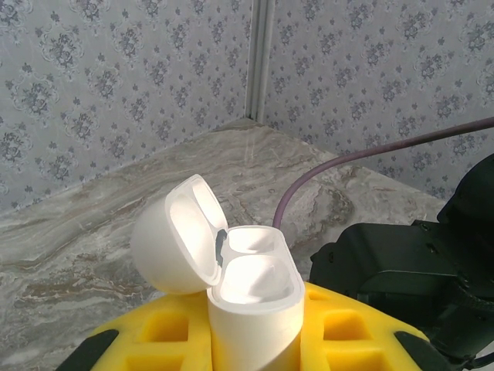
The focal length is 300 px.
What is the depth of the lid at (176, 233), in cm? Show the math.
True span ~ 2.1 cm
Edge pixels: (156, 202), (211, 285)
Span in the image = sqrt((211 - 156)**2 + (285 - 202)**2) = 100 px
Distance = focal length * true span / span in the image = 300 * 2.1 / 100 = 6.3 cm
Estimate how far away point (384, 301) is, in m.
0.163
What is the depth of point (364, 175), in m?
0.674
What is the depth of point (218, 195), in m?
0.575
